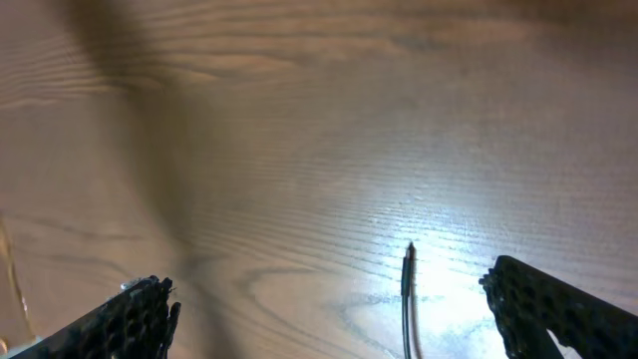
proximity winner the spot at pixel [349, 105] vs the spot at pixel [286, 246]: the spot at pixel [349, 105]
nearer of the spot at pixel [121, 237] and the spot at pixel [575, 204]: the spot at pixel [575, 204]
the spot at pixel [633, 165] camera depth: 18.1 centimeters
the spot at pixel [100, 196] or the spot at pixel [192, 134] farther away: the spot at pixel [100, 196]
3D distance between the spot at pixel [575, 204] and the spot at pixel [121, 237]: 49.3 centimeters
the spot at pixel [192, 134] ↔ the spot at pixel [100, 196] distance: 21.1 centimeters
